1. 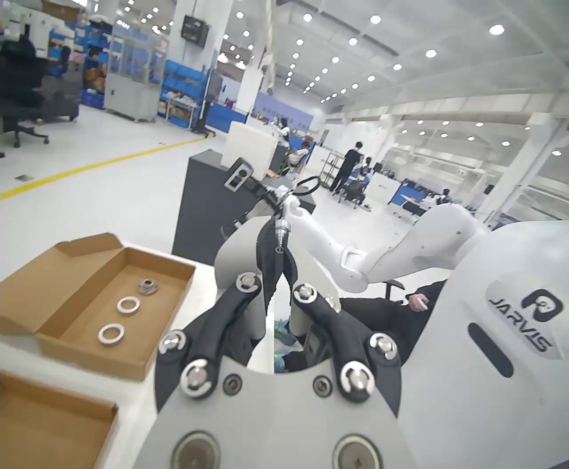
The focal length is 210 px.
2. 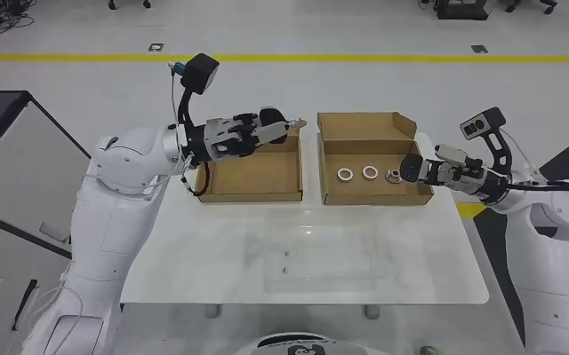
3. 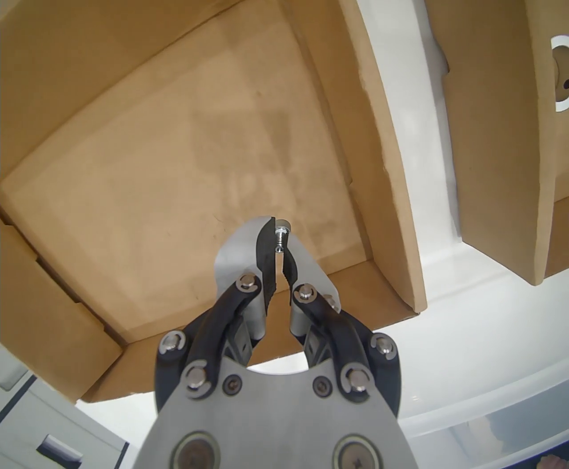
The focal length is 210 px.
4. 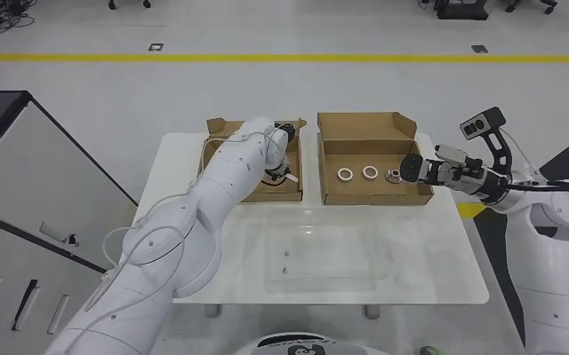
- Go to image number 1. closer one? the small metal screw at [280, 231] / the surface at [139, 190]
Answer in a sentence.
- The small metal screw at [280, 231] is in front.
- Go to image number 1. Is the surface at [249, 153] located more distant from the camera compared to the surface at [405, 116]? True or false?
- False.
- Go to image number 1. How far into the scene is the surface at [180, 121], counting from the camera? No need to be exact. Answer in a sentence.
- I'd say 583 cm.
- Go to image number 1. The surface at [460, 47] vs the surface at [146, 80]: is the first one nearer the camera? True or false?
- True.
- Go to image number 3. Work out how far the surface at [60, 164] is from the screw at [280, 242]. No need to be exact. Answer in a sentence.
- It's about 19 cm.
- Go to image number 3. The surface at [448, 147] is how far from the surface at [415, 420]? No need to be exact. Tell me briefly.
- 42 cm
